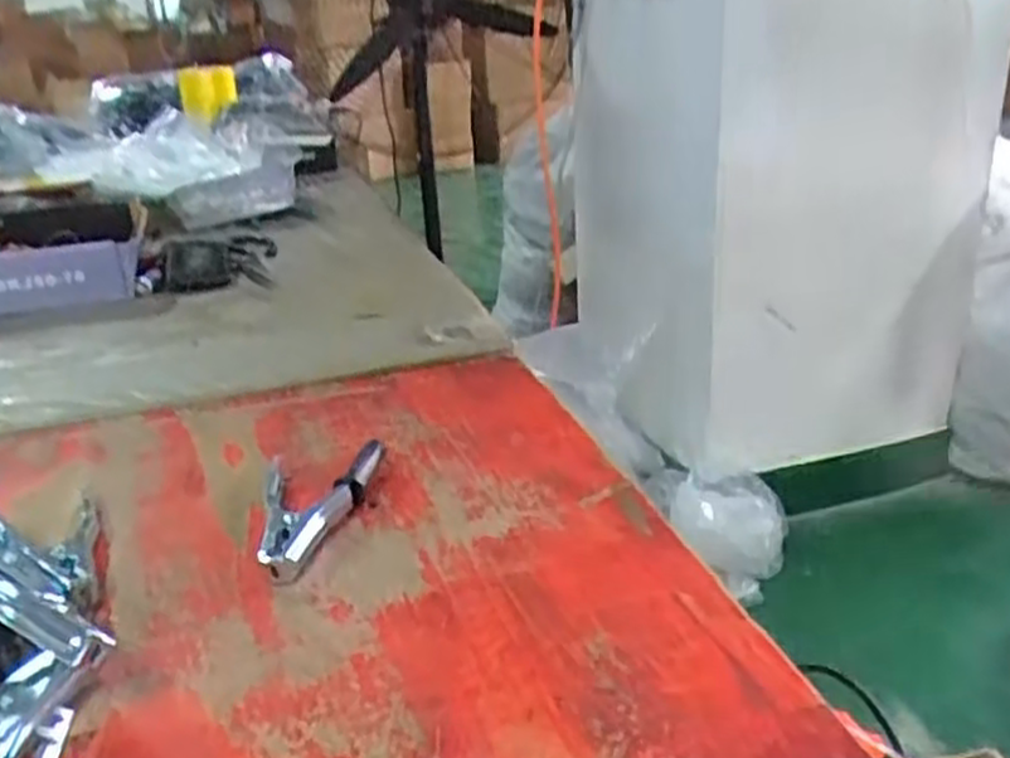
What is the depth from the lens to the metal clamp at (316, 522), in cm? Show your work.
Edge pixels: (383, 442), (270, 574)
Physical span parallel to the image plane: about 11.7 cm
Span in pixels = sqrt((383 - 270)^2 + (574 - 442)^2) = 174 px
Focal length: about 930 px
Depth = focal length * physical span / span in pixels = 930 * 11.7 / 174 = 62.5 cm
